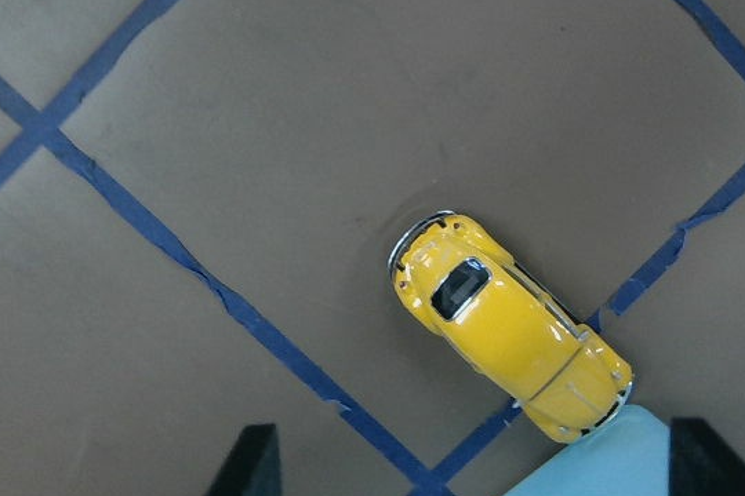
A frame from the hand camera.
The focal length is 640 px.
Prompt: Up or down relative to the camera picture to get the arm pointing at the car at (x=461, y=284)?
Response: up

Prompt: how much further does the gripper need to advance to be level with the car
In inches, please.
Response: 3.9 in

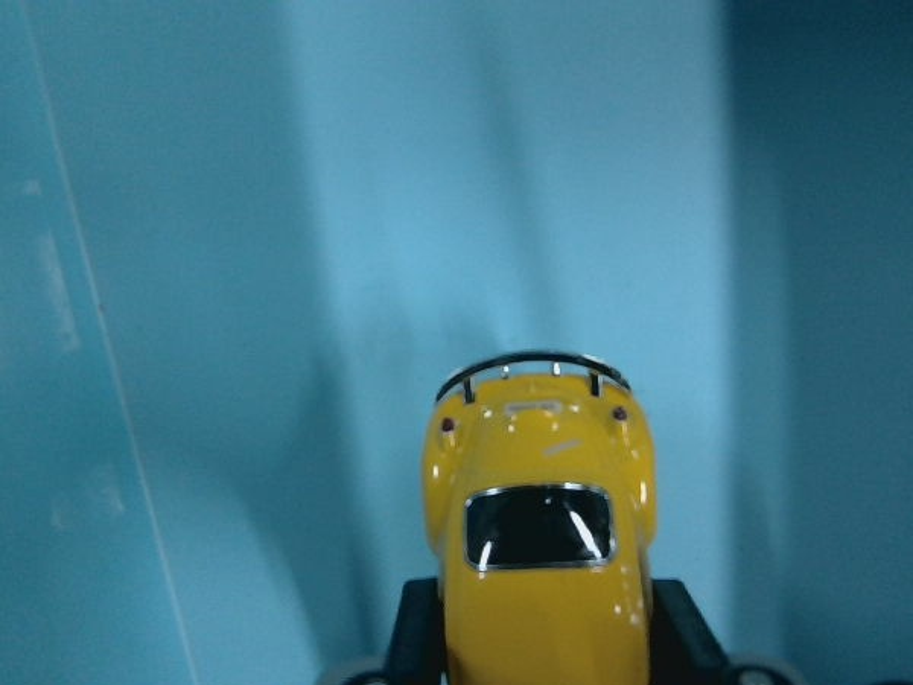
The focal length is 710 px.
Prompt: Up or down relative to the camera picture to get the arm pointing at the car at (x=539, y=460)?
Response: up

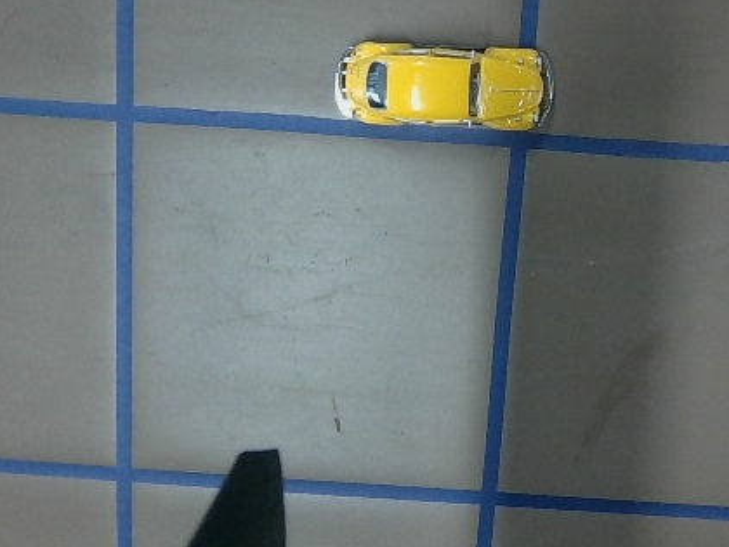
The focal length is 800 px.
Prompt: Up or down relative to the camera picture to get the arm pointing at the car?
Response: up

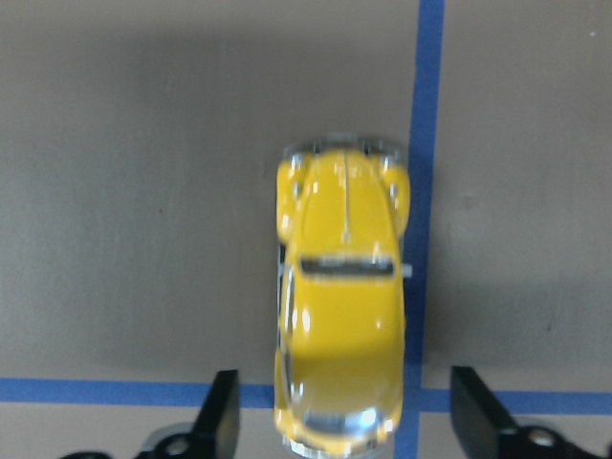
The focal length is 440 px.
Prompt: Up or down relative to the camera picture to get the arm pointing at the car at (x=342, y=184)?
Response: up

